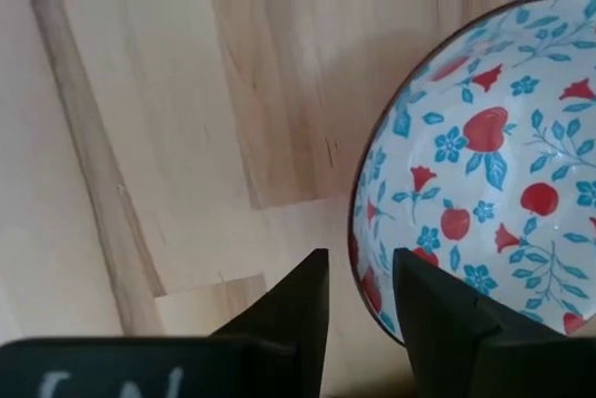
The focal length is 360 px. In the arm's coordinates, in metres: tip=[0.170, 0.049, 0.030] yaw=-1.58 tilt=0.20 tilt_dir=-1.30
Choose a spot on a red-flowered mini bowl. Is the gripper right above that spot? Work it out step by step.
Red-flowered mini bowl: pixel (520, 172)
Going straight down, the gripper lands at: (333, 218)
Offset right in the image ≈ 0.082 m
Offset up in the image ≈ 0.018 m
Image right, in the arm's axes = (cos(yaw), sin(yaw)) = (cos(-1.58), sin(-1.58)) = (-0.009, -1.000)
Image up, in the arm's axes = (-sin(yaw), cos(yaw)) = (1.000, -0.009)
Move = offset right × image right + offset up × image up = 0.082 × (-0.009, -1.000) + 0.018 × (1.000, -0.009) = (0.017, -0.082) m
New position = tip + move = (0.170, 0.049) + (0.017, -0.082) = (0.187, -0.033) m
Distance to move = √(0.017² + (-0.082)²) = 0.084 m
Lined up (within 0.02 m)? 0.084 ≥ 0.02, so no
